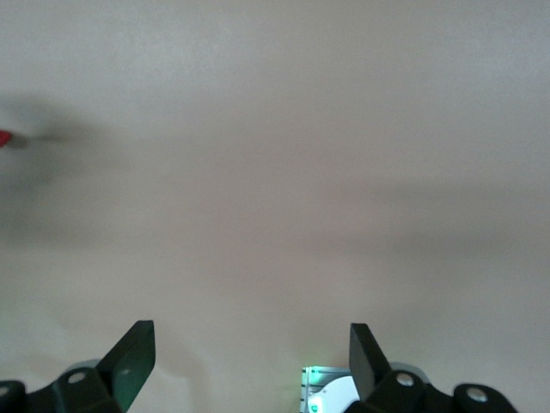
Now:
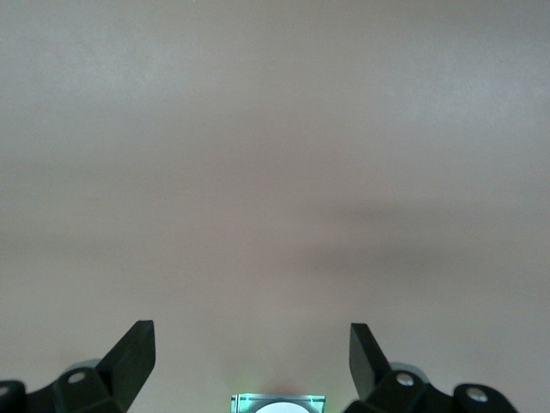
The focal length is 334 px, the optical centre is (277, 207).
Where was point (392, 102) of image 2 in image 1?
[476, 58]
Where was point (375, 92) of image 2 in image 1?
[456, 47]
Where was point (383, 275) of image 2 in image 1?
[462, 248]
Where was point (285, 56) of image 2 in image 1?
[357, 15]
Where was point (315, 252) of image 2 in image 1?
[388, 224]
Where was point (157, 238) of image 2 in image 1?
[228, 213]
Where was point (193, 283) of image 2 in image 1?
[264, 257]
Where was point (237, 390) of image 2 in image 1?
[308, 362]
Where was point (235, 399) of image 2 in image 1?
[306, 371]
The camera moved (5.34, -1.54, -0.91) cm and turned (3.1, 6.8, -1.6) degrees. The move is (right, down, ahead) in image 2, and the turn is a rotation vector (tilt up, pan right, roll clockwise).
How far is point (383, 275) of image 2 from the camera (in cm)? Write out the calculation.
In image 1: (462, 248)
Lens distortion: small
Corrected for the turn = (462, 248) rotated by (-3.1, -6.8, 1.6) degrees = (413, 268)
Disparity in x = 413 - 383 = 30 px
Pixels from centre = 413 - 277 = 136 px
Depth = (focal length * move right - pixels from centre * move ahead) / disparity = (334 * 5.34 - 136 * (-0.91)) / 30 = (1783.56 - (-123.76)) / 30 = 1907.32 / 30 = 63.6 cm
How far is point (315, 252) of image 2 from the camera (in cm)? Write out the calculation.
In image 1: (388, 224)
Lens distortion: small
Corrected for the turn = (388, 224) rotated by (-3.1, -6.8, 1.6) degrees = (345, 244)
Disparity in x = 345 - 315 = 30 px
Pixels from centre = 345 - 277 = 68 px
Depth = (focal length * move right - pixels from centre * move ahead) / disparity = (334 * 5.34 - 68 * (-0.91)) / 30 = (1783.56 - (-61.88)) / 30 = 1845.44 / 30 = 61.5 cm
